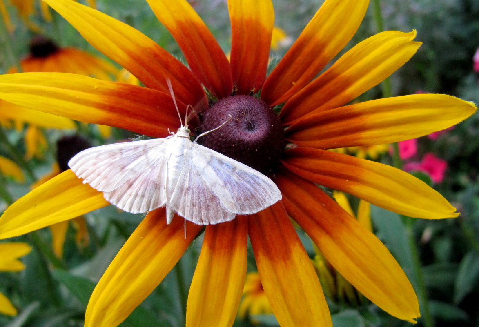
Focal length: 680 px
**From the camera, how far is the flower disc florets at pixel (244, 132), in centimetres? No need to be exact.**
12 centimetres

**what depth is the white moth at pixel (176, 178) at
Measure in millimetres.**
118 millimetres

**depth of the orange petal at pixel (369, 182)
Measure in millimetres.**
113 millimetres

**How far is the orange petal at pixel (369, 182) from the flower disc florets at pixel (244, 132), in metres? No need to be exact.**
0.02 metres

